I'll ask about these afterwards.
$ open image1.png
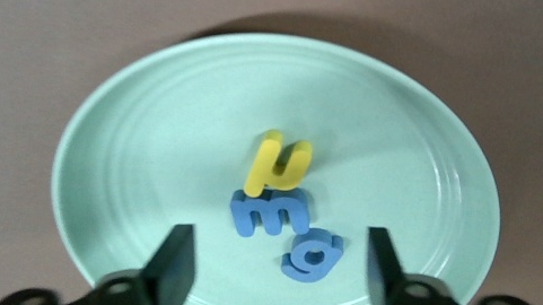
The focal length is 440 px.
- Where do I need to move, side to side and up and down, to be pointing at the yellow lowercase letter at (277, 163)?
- 0.4 centimeters left / 2.6 centimeters up.
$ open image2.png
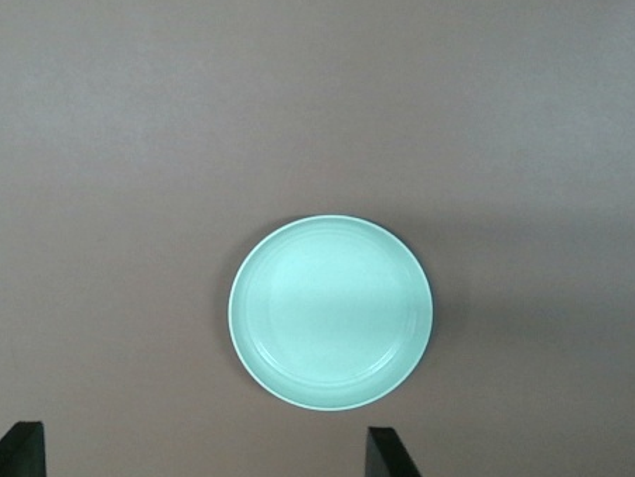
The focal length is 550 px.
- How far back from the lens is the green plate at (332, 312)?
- 55.8 centimeters.
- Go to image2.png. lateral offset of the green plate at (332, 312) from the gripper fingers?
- 10.2 centimeters right.
